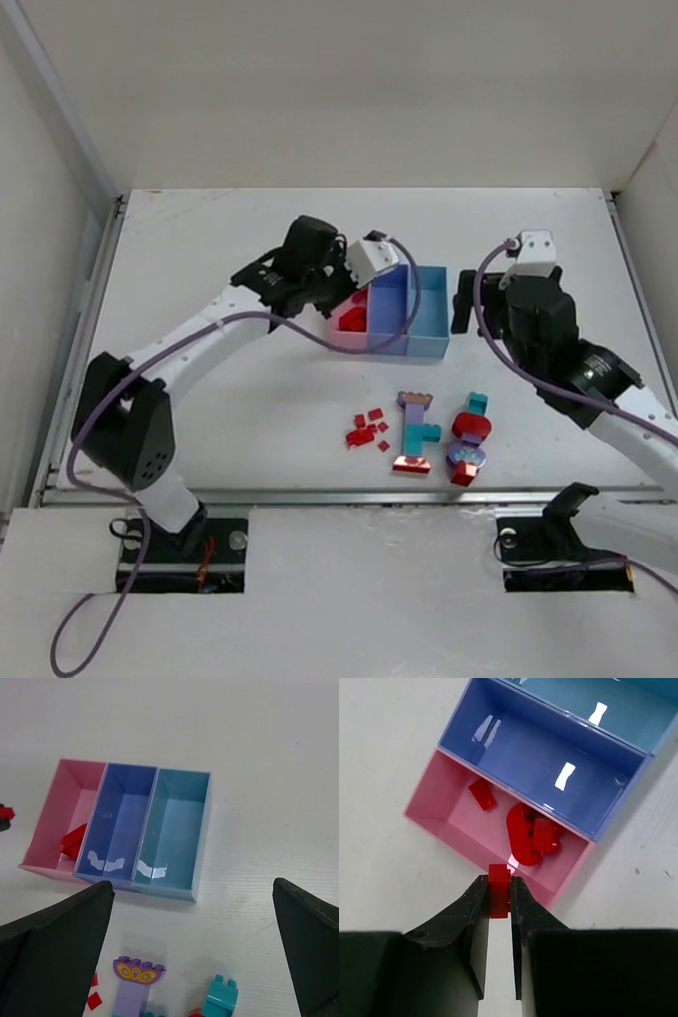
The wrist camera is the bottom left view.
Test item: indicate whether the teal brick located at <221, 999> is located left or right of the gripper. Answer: Right!
